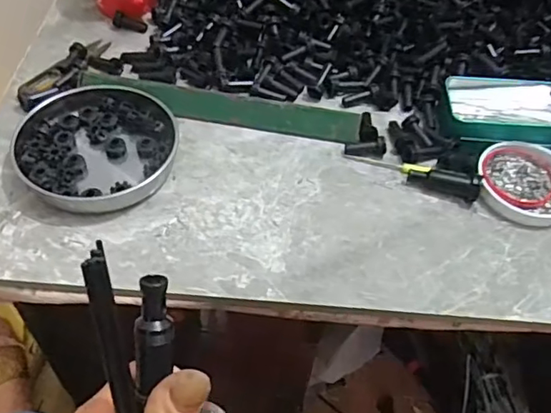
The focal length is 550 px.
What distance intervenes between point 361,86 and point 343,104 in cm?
2.8

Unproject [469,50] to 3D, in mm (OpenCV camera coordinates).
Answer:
(211, -170, 607)

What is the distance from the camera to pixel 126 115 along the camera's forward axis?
1.735ft

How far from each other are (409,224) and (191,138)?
0.22 metres

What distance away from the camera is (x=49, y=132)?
510 millimetres

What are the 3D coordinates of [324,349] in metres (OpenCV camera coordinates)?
(0.089, 0.264, 1.025)

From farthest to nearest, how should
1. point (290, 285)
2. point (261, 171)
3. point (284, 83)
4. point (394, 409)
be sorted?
1. point (394, 409)
2. point (284, 83)
3. point (261, 171)
4. point (290, 285)

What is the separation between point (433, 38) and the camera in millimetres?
620

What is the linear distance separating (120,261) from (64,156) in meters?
0.13

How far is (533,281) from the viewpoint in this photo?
45.9 centimetres

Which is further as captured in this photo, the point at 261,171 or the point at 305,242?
the point at 261,171

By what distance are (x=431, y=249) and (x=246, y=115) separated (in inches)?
8.65

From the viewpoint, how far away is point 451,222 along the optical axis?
490 millimetres

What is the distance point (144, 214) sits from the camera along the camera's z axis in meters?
0.47

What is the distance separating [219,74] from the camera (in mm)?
579

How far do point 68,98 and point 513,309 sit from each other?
441 mm

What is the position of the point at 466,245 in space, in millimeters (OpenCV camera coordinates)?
(162, 33, 476)

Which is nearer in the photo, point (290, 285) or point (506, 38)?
point (290, 285)

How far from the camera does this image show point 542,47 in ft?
1.99

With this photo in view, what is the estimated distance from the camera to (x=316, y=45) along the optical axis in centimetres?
61.5

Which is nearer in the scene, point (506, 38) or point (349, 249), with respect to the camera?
point (349, 249)

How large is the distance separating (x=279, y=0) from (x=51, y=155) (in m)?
0.32

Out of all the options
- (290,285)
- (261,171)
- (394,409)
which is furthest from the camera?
(394,409)
